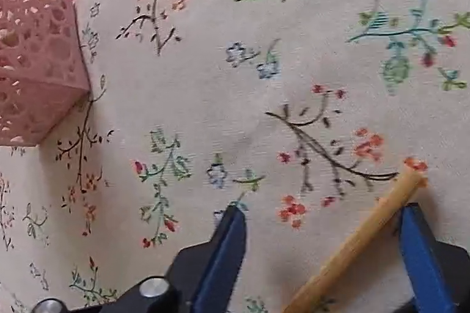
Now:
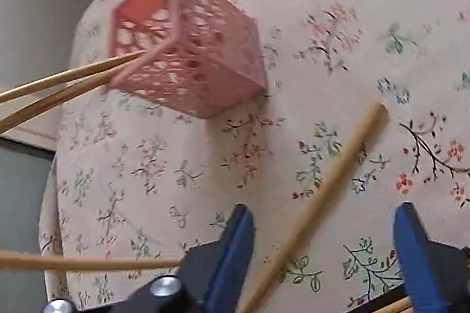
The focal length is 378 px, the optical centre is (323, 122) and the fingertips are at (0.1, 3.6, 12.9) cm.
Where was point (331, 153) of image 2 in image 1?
[177, 174]
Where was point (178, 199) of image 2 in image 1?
[33, 254]
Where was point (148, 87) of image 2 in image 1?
out of view
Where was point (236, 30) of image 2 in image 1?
[40, 20]
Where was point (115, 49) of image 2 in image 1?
out of view
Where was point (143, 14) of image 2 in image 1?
out of view
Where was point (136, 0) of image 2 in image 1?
out of view
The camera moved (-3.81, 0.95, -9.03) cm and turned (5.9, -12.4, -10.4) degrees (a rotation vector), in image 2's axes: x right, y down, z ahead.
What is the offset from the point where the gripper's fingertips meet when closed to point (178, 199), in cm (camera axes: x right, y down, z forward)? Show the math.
Same point in image 1: (33, 254)
Lens distortion: too large to triangulate
Depth ≈ 30.2 cm
Right of the camera ≈ -12.4 cm
Down from the camera ≈ 6.6 cm
Offset = (right, down, depth) - fingertips = (-12.4, 6.6, 30.2) - (0.1, 3.6, 12.9) = (-12.5, 3.0, 17.3) cm
If I closed now, would that point be between the fingertips? no
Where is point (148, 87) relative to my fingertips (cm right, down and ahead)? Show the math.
Same point in image 1: out of view, so can't triangulate
Depth ≈ 24.3 cm
Right of the camera ≈ -12.2 cm
Down from the camera ≈ -2.4 cm
Offset = (right, down, depth) - fingertips = (-12.2, -2.4, 24.3) - (0.1, 3.6, 12.9) = (-12.3, -6.0, 11.4) cm
If I closed now, would that point be between the fingertips? no
